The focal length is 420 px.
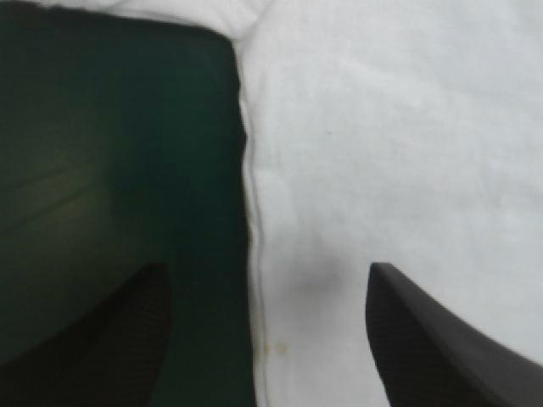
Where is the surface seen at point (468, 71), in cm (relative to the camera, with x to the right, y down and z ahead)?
(6.3, -3.5, 13.2)

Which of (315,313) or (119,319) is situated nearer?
(119,319)

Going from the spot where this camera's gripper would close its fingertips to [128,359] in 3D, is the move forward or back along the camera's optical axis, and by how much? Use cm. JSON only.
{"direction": "back", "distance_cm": 3.2}

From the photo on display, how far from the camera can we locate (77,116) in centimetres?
13.0

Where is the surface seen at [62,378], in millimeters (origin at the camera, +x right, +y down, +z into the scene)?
(-32, 30, 65)

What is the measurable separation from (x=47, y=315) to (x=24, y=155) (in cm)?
5.6

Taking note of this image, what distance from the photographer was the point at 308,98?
0.435 feet

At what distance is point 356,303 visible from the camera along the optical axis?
0.15m

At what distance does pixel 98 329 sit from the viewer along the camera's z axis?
0.08m

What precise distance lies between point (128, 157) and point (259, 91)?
0.05 m

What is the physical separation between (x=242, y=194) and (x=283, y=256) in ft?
0.09

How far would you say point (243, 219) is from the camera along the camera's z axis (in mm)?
142

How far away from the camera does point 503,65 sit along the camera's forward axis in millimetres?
132

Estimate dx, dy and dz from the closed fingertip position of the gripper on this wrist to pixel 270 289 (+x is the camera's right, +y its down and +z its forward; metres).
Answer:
(-0.001, 0.006, 0.028)

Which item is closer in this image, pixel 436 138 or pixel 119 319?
pixel 119 319

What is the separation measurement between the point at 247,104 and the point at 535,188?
10.2cm

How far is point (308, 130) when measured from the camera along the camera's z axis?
0.14 m

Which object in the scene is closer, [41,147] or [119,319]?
[119,319]

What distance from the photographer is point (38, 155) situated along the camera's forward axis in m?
0.13

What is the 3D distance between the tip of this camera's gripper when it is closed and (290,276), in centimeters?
2.8

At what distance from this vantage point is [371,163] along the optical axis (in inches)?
5.49

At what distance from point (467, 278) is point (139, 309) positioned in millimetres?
116

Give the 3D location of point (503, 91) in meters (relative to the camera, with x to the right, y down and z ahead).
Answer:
(0.075, -0.029, 0.135)

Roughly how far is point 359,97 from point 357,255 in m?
0.06

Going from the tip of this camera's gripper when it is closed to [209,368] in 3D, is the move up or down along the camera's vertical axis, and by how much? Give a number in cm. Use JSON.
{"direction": "down", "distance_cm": 3.7}
